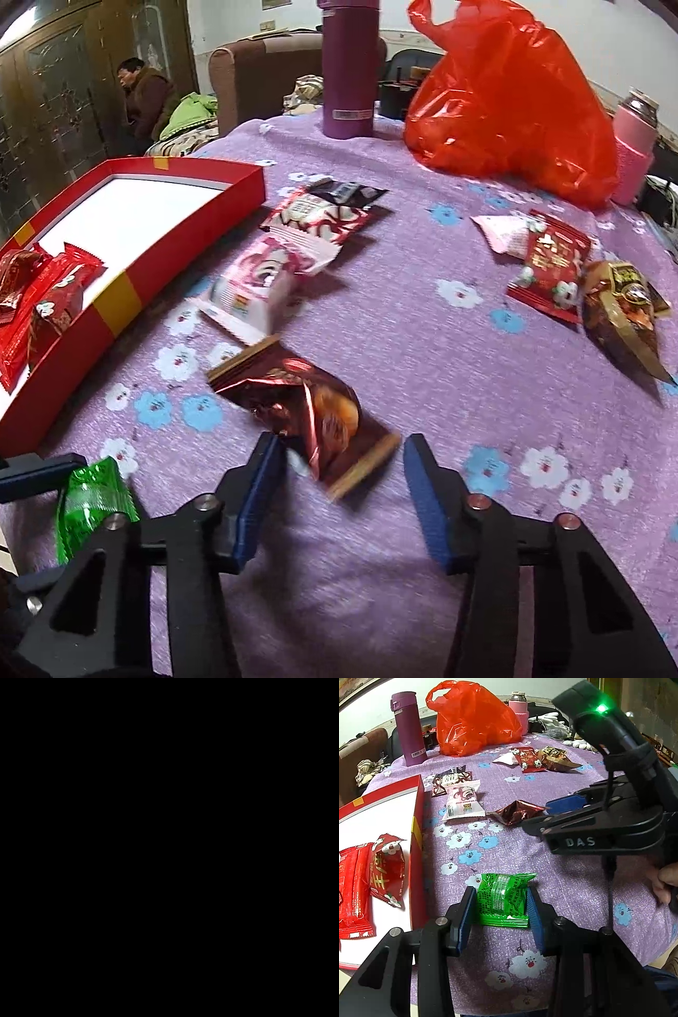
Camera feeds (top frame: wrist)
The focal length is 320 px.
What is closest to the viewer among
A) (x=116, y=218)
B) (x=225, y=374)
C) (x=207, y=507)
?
(x=207, y=507)

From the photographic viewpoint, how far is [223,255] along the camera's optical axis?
199 millimetres

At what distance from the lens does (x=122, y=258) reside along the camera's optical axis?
192 millimetres

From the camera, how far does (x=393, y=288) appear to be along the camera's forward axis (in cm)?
18.0

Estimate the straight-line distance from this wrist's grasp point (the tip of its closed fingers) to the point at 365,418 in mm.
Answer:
16

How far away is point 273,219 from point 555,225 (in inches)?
7.76

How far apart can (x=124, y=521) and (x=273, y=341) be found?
3.67 inches

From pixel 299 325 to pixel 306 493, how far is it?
0.274ft

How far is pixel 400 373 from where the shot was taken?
14.7cm

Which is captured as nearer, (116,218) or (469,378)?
(469,378)

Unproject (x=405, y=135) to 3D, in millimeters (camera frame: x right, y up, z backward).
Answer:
(75, 234, -309)

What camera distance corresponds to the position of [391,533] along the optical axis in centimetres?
10.4

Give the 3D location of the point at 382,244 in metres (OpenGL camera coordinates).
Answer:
(0.028, 0.062, -0.204)

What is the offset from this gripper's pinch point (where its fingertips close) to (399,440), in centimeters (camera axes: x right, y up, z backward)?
(2.4, 0.3, -0.1)

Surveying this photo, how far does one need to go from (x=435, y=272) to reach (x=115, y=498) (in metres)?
0.203

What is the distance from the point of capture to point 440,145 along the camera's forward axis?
26.4 centimetres

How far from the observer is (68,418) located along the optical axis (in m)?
0.124

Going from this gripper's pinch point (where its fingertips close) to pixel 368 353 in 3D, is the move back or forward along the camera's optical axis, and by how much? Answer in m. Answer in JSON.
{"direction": "forward", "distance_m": 0.027}

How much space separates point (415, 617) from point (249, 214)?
25.7cm

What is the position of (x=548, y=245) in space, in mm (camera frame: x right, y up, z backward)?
(136, 63, -171)

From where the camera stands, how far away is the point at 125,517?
0.062 m

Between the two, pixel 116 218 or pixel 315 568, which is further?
pixel 116 218

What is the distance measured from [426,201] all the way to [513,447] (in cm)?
19.9

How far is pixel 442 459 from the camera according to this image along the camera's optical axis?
12.2cm

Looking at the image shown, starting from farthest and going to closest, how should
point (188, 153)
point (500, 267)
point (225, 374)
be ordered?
point (188, 153), point (500, 267), point (225, 374)

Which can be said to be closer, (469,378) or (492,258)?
(469,378)

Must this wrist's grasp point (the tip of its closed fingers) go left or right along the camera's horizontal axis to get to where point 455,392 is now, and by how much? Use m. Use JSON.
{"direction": "right", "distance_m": 0.052}
